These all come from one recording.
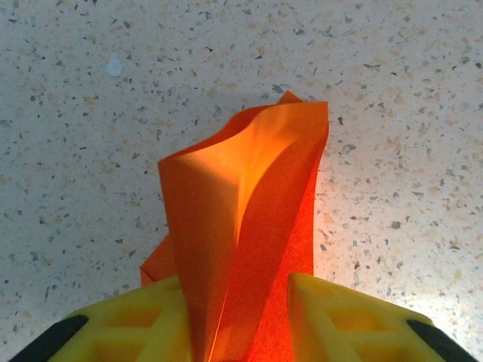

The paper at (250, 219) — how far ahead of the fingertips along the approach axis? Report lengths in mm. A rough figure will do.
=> Estimated 11 mm.
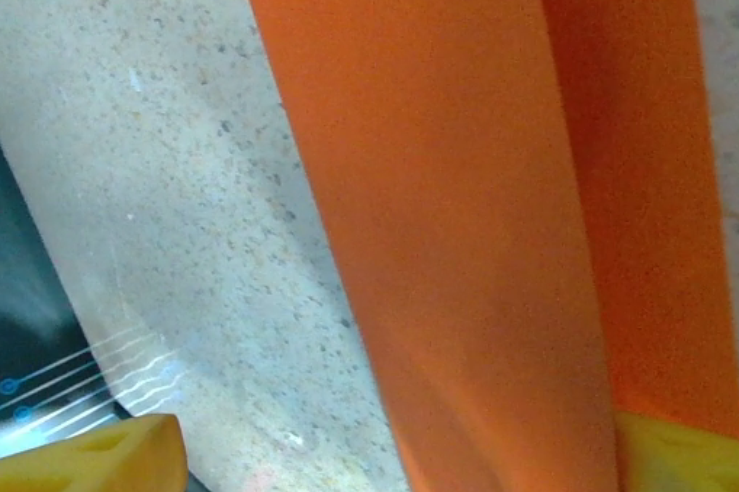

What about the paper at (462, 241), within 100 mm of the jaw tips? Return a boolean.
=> true
